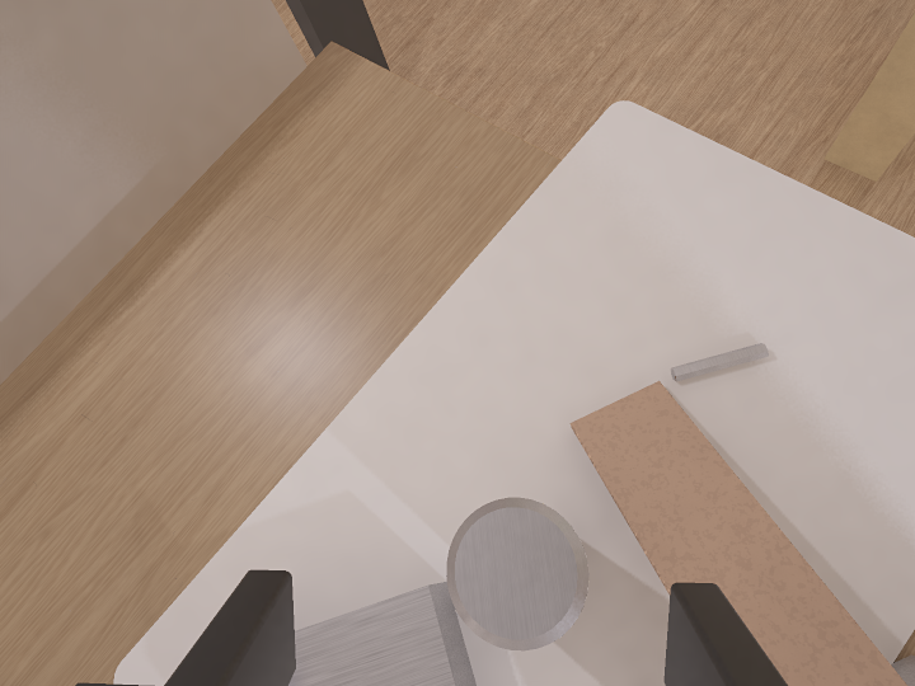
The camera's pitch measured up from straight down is 23°.
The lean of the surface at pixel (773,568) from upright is 65°.
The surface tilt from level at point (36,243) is 90°.
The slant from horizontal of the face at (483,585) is 0°.
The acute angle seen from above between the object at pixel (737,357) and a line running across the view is 13°.
